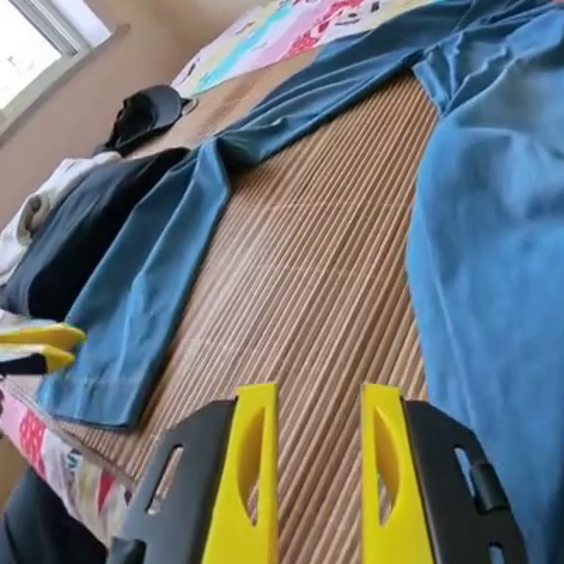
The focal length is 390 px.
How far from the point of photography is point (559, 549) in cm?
14.3

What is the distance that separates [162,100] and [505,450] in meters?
1.158

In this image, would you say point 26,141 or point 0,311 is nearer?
point 0,311

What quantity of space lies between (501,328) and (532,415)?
0.072 meters

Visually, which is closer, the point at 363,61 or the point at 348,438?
the point at 348,438

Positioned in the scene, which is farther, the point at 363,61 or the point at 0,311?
the point at 0,311

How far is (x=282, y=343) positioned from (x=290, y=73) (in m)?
0.699

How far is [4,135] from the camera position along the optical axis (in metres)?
1.443

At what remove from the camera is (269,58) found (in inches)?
39.49

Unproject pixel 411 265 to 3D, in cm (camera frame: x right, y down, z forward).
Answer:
(11.0, -1.8, 33.5)

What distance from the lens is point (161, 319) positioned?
44.9 cm

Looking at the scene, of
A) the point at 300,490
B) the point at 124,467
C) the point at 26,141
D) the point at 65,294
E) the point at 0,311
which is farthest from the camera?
the point at 26,141

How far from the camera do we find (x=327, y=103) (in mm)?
612

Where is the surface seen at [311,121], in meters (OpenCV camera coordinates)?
(0.040, -0.239, 0.579)

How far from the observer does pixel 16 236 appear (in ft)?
2.387

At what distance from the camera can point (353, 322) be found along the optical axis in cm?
32.2

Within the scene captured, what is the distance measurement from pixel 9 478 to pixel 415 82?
80.48 inches

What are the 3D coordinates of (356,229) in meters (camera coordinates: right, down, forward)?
(0.073, -0.053, 0.396)

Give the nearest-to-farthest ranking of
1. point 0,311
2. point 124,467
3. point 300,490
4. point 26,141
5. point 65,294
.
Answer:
point 300,490
point 124,467
point 65,294
point 0,311
point 26,141

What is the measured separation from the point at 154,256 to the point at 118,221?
0.516 ft

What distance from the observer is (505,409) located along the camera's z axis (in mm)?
213

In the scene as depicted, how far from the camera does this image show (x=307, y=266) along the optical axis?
1.290ft

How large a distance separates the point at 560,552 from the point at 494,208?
0.932ft
